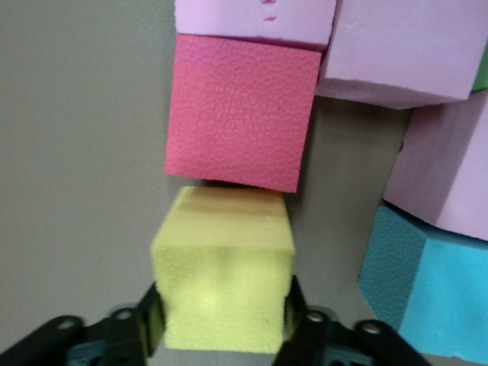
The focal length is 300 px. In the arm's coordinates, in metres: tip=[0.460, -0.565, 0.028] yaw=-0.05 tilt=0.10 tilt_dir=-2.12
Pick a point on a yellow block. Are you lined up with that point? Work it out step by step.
Yellow block: at (223, 249)
Going straight down, the gripper lands at: (227, 298)
Error right in the picture ≈ 0.003 m
Error up in the picture ≈ 0.042 m
Picture right, in the arm's axes = (cos(yaw), sin(yaw)) = (cos(-0.05), sin(-0.05)) = (0.999, -0.050)
Picture up, in the arm's axes = (-sin(yaw), cos(yaw)) = (0.050, 0.999)
Move = error right × picture right + error up × picture up = 0.003 × (0.999, -0.050) + 0.042 × (0.050, 0.999) = (0.005, 0.042) m
Goal = tip + move = (0.460, -0.565) + (0.005, 0.042) = (0.465, -0.523) m
Length of the move = √(0.005² + 0.042²) = 0.042 m
Lined up (within 0.02 m)? 0.042 ≥ 0.02, so no
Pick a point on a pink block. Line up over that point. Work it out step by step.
Pink block: at (242, 94)
Going straight down, the gripper lands at: (227, 298)
Error right in the picture ≈ 0.012 m
Error up in the picture ≈ 0.106 m
Picture right, in the arm's axes = (cos(yaw), sin(yaw)) = (cos(-0.05), sin(-0.05)) = (0.999, -0.050)
Picture up, in the arm's axes = (-sin(yaw), cos(yaw)) = (0.050, 0.999)
Move = error right × picture right + error up × picture up = 0.012 × (0.999, -0.050) + 0.106 × (0.050, 0.999) = (0.017, 0.105) m
Goal = tip + move = (0.460, -0.565) + (0.017, 0.105) = (0.477, -0.460) m
Length of the move = √(0.017² + 0.105²) = 0.106 m
Lined up already (within 0.02 m)? 0.106 ≥ 0.02, so no
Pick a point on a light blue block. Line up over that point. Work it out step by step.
Light blue block: at (424, 276)
Going straight down, the gripper lands at: (227, 298)
Error right in the picture ≈ 0.095 m
Error up in the picture ≈ 0.024 m
Picture right, in the arm's axes = (cos(yaw), sin(yaw)) = (cos(-0.05), sin(-0.05)) = (0.999, -0.050)
Picture up, in the arm's axes = (-sin(yaw), cos(yaw)) = (0.050, 0.999)
Move = error right × picture right + error up × picture up = 0.095 × (0.999, -0.050) + 0.024 × (0.050, 0.999) = (0.096, 0.019) m
Goal = tip + move = (0.460, -0.565) + (0.096, 0.019) = (0.556, -0.546) m
Length of the move = √(0.096² + 0.019²) = 0.098 m
Lined up already (within 0.02 m)? 0.098 ≥ 0.02, so no
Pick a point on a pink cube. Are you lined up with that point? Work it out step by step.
Pink cube: at (438, 182)
Going straight down, the gripper lands at: (227, 298)
Error right in the picture ≈ 0.102 m
Error up in the picture ≈ 0.066 m
Picture right, in the arm's axes = (cos(yaw), sin(yaw)) = (cos(-0.05), sin(-0.05)) = (0.999, -0.050)
Picture up, in the arm's axes = (-sin(yaw), cos(yaw)) = (0.050, 0.999)
Move = error right × picture right + error up × picture up = 0.102 × (0.999, -0.050) + 0.066 × (0.050, 0.999) = (0.105, 0.061) m
Goal = tip + move = (0.460, -0.565) + (0.105, 0.061) = (0.565, -0.504) m
Length of the move = √(0.105² + 0.061²) = 0.121 m
Lined up (within 0.02 m)? 0.121 ≥ 0.02, so no
